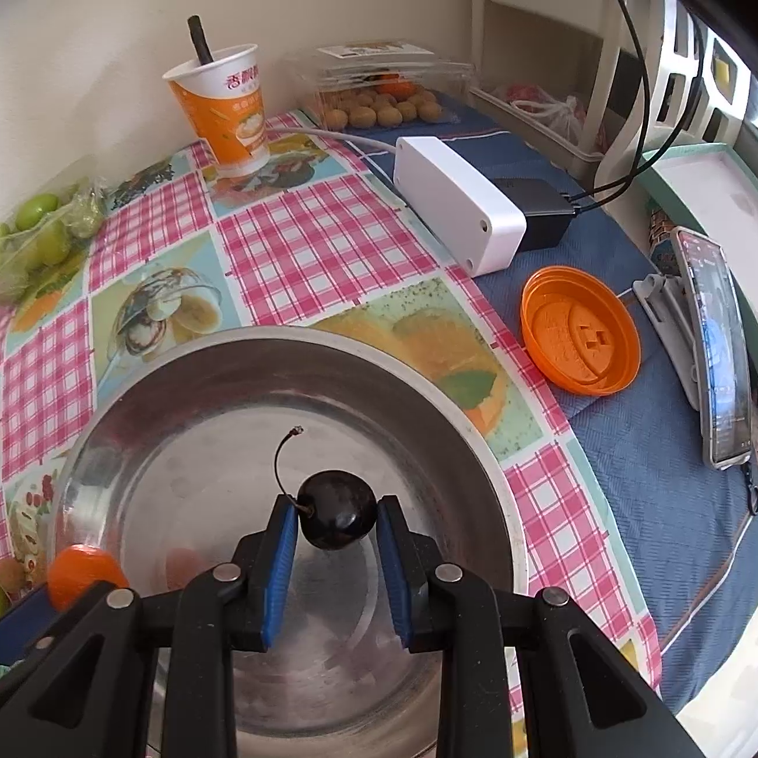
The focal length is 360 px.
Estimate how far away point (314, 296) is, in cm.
20.7
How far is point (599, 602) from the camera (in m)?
0.13
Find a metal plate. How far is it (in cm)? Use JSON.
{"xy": [168, 469], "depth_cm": 17.8}
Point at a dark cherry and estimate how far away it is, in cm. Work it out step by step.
Pixel: (337, 504)
Edges: (331, 470), (343, 547)
Apparent size = sqrt((343 - 331)**2 + (547 - 470)**2) = 78 px
True size ~ 2.6 cm
Depth = focal length * true size / apparent size = 360 * 2.6 / 78 = 12.0 cm
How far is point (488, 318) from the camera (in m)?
0.19
